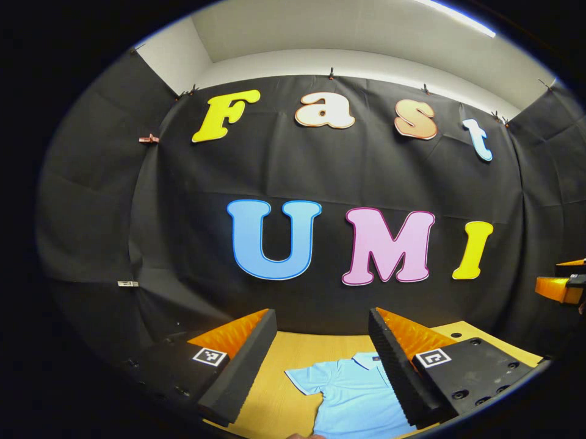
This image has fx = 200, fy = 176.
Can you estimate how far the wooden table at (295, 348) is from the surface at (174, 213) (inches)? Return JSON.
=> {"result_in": 31.2}
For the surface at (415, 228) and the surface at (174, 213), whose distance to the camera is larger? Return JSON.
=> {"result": "surface at (174, 213)"}
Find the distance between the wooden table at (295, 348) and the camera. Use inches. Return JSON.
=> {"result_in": 23.6}
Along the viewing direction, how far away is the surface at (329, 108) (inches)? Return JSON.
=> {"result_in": 26.8}
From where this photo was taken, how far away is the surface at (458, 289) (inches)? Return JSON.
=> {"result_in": 22.9}
